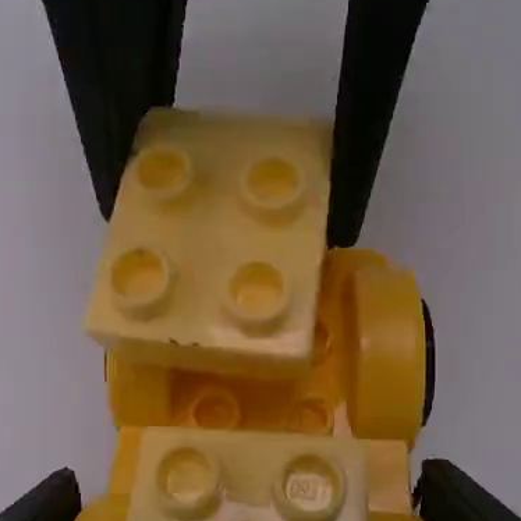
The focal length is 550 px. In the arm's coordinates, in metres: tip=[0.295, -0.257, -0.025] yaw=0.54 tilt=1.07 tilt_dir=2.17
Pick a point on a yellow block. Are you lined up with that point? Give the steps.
Yellow block: pixel (211, 272)
Going straight down, the gripper lands at: (251, 495)
Offset right in the image ≈ -0.001 m
Offset up in the image ≈ 0.019 m
Image right, in the arm's axes = (cos(yaw), sin(yaw)) = (cos(0.54), sin(0.54)) = (0.858, 0.514)
Image up, in the arm's axes = (-sin(yaw), cos(yaw)) = (-0.514, 0.858)
Move = offset right × image right + offset up × image up = -0.001 × (0.858, 0.514) + 0.019 × (-0.514, 0.858) = (-0.011, 0.016) m
Goal = tip + move = (0.295, -0.257) + (-0.011, 0.016) = (0.284, -0.241) m
Length of the move = √((-0.011)² + 0.016²) = 0.019 m
Lined up (within 0.02 m)? 0.019 < 0.02, so yes
